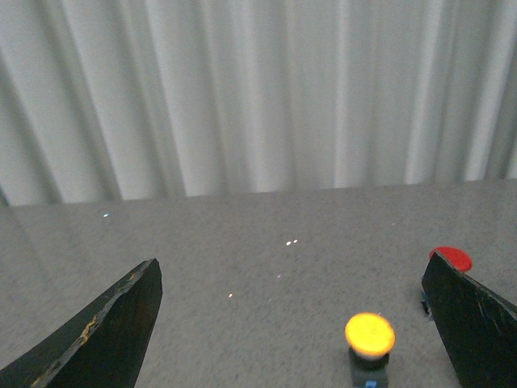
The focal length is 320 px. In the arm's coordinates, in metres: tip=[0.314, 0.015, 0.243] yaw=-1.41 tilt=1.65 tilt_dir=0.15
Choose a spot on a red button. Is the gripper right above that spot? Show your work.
Red button: pixel (458, 258)
Spot straight below the gripper: below the image
Error right in the image ~ 0.178 m
Error up in the image ~ 0.177 m
Image right, in the arm's axes = (cos(yaw), sin(yaw)) = (cos(-1.41), sin(-1.41)) = (0.160, -0.987)
Image up, in the arm's axes = (-sin(yaw), cos(yaw)) = (0.987, 0.160)
Move = error right * image right + error up * image up = 0.178 * (0.160, -0.987) + 0.177 * (0.987, 0.160) = (0.203, -0.147) m
Target = tip + move = (0.314, 0.015) + (0.203, -0.147) = (0.517, -0.132) m
Length of the move = sqrt(0.203**2 + (-0.147)**2) = 0.251 m
Lined up (within 0.02 m)? 0.251 >= 0.02, so no
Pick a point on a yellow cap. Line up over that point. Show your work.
Yellow cap: pixel (368, 331)
Spot straight below the gripper: below the image
Error right in the image ~ 0.067 m
Error up in the image ~ 0.105 m
Image right, in the arm's axes = (cos(yaw), sin(yaw)) = (cos(-1.41), sin(-1.41)) = (0.160, -0.987)
Image up, in the arm's axes = (-sin(yaw), cos(yaw)) = (0.987, 0.160)
Move = error right * image right + error up * image up = 0.067 * (0.160, -0.987) + 0.105 * (0.987, 0.160) = (0.114, -0.049) m
Target = tip + move = (0.314, 0.015) + (0.114, -0.049) = (0.428, -0.034) m
Length of the move = sqrt(0.114**2 + (-0.049)**2) = 0.124 m
Lined up before the move (within 0.02 m)? 0.124 >= 0.02, so no
